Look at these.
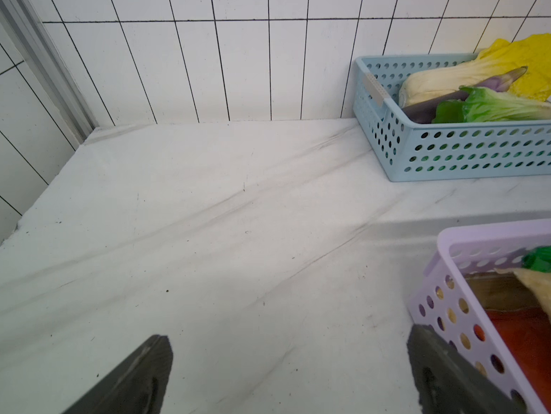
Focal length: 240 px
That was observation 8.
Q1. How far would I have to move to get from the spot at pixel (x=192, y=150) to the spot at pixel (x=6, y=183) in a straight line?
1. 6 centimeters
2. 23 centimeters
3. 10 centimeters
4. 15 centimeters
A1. 2. 23 centimeters

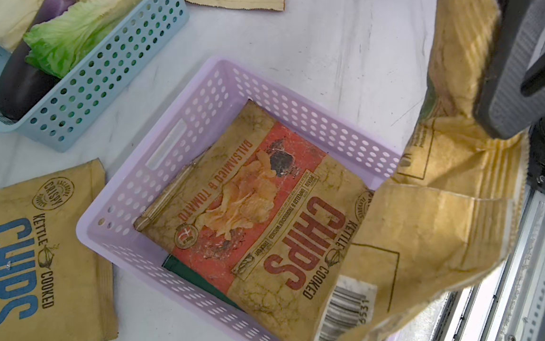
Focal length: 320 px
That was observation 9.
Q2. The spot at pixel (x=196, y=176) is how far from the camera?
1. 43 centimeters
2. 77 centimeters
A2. 1. 43 centimeters

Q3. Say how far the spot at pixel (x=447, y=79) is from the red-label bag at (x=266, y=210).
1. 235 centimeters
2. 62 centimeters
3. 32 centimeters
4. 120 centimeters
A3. 3. 32 centimeters

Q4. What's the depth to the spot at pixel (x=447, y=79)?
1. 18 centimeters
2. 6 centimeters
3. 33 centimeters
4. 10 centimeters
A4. 4. 10 centimeters

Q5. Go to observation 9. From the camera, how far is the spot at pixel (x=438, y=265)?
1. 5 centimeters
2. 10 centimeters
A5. 2. 10 centimeters

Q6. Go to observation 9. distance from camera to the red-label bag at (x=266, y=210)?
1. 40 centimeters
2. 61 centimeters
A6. 1. 40 centimeters

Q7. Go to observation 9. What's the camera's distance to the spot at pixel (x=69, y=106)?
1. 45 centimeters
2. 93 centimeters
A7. 1. 45 centimeters

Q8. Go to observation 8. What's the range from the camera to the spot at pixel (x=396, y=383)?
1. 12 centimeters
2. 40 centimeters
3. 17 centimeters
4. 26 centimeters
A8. 3. 17 centimeters

